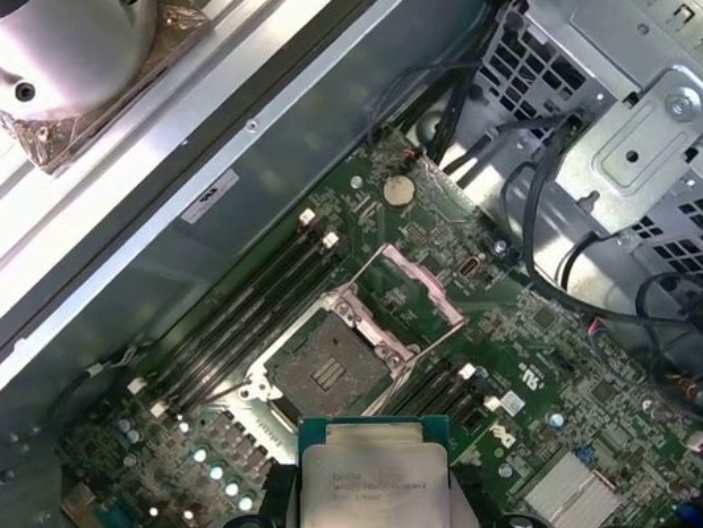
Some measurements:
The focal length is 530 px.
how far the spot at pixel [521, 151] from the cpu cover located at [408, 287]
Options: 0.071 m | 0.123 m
0.123 m
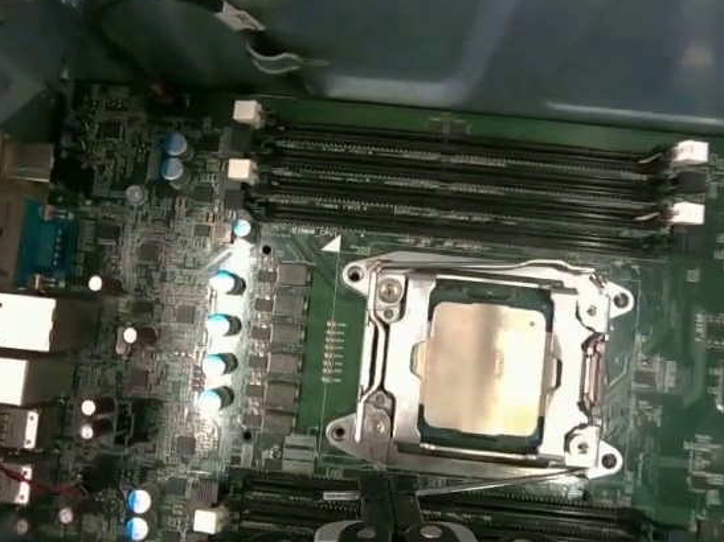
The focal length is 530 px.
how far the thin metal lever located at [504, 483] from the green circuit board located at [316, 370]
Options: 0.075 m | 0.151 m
0.075 m
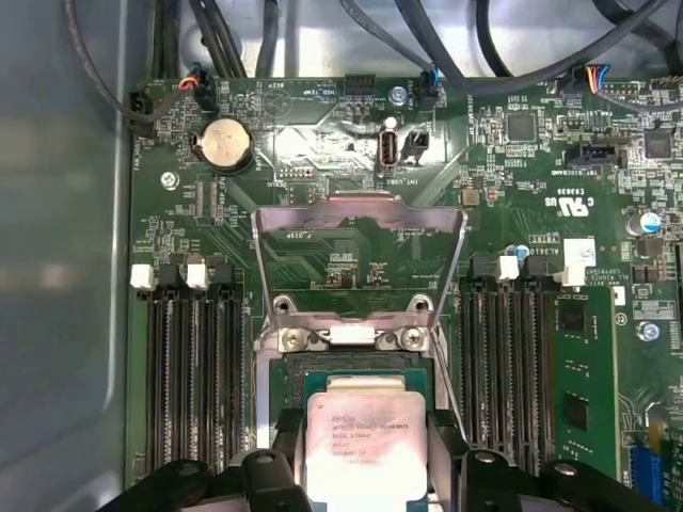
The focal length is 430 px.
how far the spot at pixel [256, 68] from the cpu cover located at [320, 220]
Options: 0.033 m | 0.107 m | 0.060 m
0.107 m
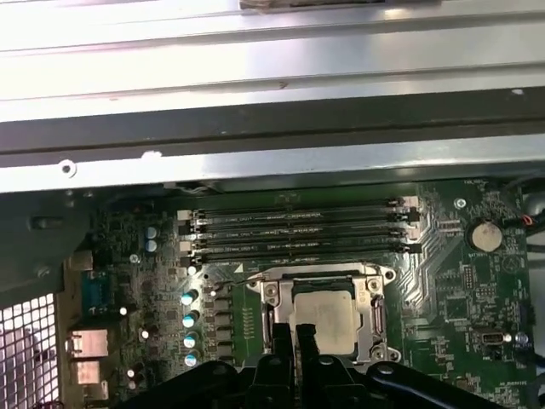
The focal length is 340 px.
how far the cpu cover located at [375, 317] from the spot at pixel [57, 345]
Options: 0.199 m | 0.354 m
0.199 m
